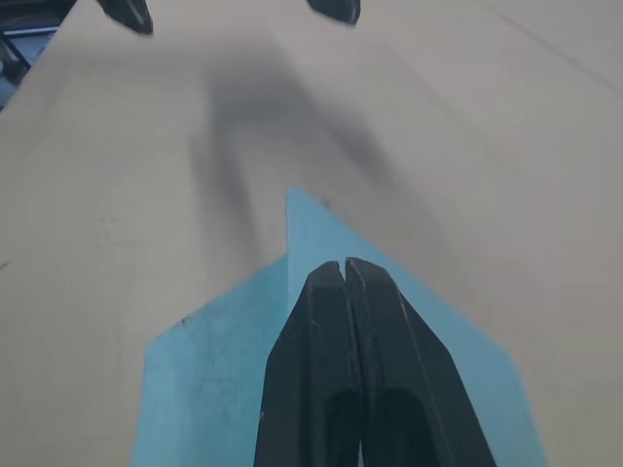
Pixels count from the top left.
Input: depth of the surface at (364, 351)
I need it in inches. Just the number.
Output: 2.5
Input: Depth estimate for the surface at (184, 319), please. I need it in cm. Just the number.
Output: 14.2
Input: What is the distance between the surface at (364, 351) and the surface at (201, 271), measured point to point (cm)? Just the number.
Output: 11.7
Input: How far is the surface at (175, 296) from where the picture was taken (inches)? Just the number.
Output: 6.1
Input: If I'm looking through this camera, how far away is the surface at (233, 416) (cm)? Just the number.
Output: 10.8
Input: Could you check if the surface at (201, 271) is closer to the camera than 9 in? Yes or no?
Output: yes
